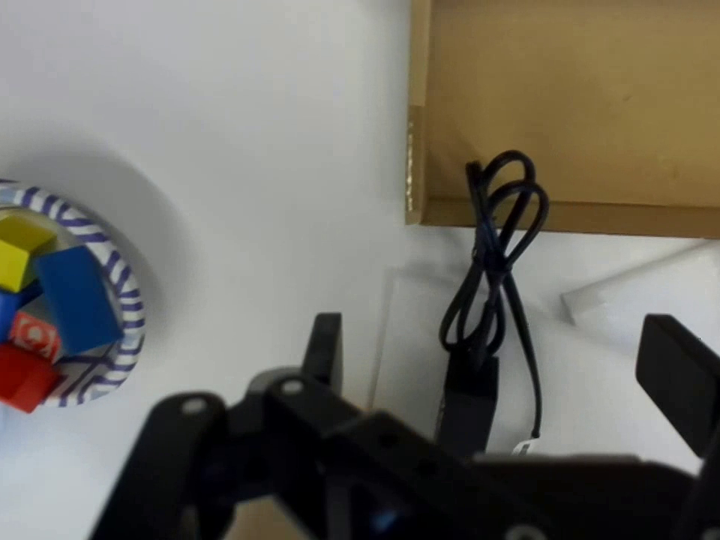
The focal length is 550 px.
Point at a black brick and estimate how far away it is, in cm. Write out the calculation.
Location: (469, 398)
Edges: (441, 399), (495, 410)
Size in the image = sqrt((495 - 441)^2 + (410 - 399)^2) = 55 px
Physical size ≈ 2.8 cm
Depth = focal length * physical size / size in the image = 550 * 2.8 / 55 = 28.0 cm
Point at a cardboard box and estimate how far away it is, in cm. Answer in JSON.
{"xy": [635, 112], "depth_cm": 28.4}
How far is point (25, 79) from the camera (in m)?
0.309
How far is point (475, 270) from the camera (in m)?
0.277
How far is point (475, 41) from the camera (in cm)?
27.5
